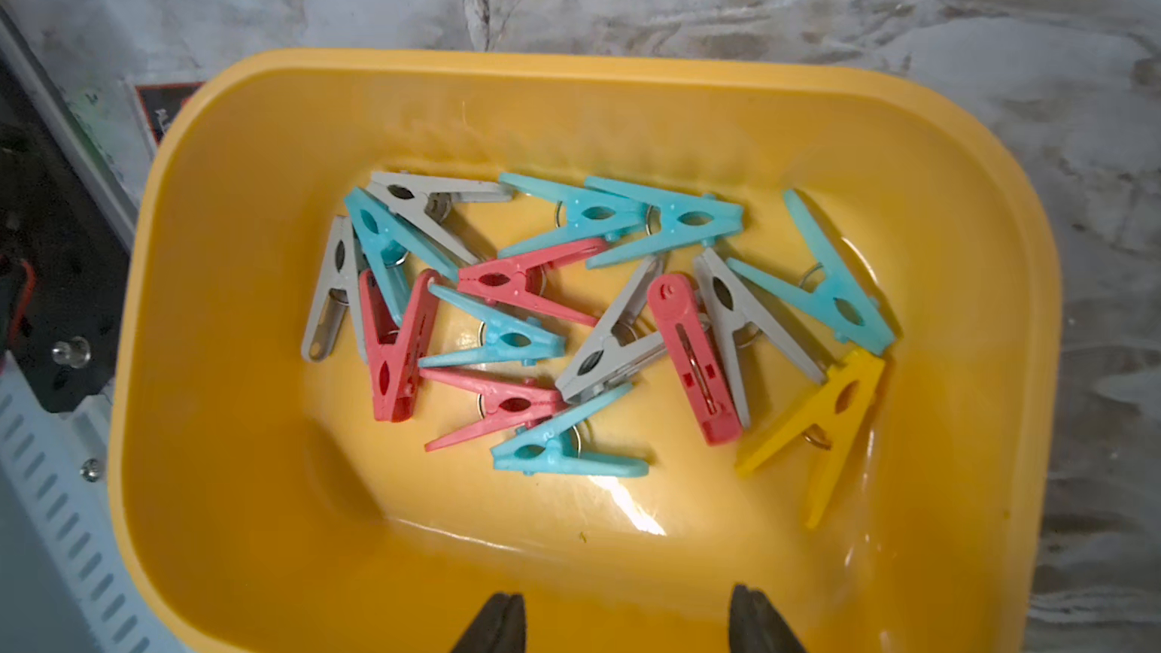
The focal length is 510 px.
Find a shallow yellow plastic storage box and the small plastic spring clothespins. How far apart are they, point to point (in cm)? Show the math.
Shallow yellow plastic storage box: pixel (247, 522), depth ≈ 17.4 cm
Small plastic spring clothespins: pixel (512, 284), depth ≈ 18.4 cm
Gap in the image plane ≈ 11.8 cm
Depth gap = 18.4 − 17.4 = 1.0 cm
Total distance = √(gap in the image plane² + depth gap²) = √(11.8² + 1.0²) = 11.8 cm
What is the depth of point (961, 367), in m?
0.134
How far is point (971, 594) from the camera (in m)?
0.117
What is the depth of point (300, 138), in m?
0.171
